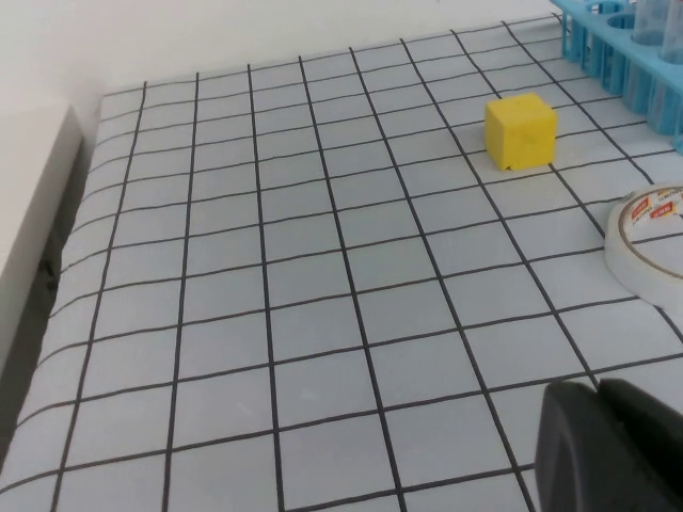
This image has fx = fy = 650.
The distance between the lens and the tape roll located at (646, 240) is 15 inches.
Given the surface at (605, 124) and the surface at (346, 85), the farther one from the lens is the surface at (346, 85).
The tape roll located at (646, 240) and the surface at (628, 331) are 3 inches apart.
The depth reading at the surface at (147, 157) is 22 inches.
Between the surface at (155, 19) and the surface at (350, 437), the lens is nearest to the surface at (350, 437).
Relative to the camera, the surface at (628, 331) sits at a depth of 13 inches.
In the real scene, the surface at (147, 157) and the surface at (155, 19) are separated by 7 inches, point to point.
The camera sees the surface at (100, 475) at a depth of 12 inches.
